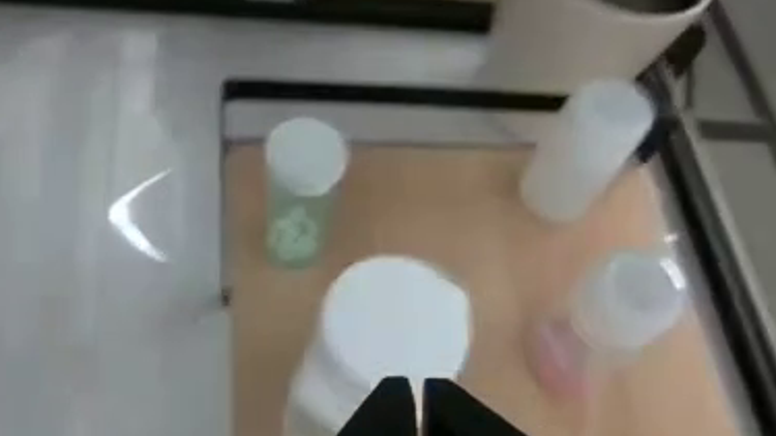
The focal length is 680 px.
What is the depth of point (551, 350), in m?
0.27
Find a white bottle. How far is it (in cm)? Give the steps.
Pixel: (588, 139)
Opposite edges: (532, 210), (636, 86)
Apparent size = √((636 − 532)² + (210 − 86)²) = 162 px
Real size ≈ 6.5 cm
Depth = focal length × real size / apparent size = 680 × 6.5 / 162 = 27.3 cm
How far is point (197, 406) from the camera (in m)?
0.39
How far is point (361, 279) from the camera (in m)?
0.17
